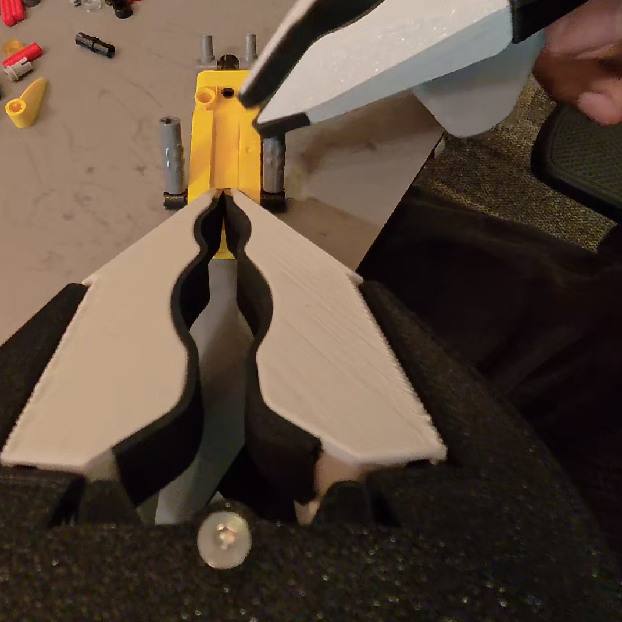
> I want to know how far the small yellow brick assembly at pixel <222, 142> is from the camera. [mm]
156 mm
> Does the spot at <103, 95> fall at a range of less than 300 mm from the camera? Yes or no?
Yes
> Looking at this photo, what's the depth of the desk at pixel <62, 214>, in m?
0.145 m
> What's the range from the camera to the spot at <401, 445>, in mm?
73 mm
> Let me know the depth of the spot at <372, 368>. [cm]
8.3 cm
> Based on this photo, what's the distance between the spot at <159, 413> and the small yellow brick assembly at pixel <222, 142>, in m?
0.114 m
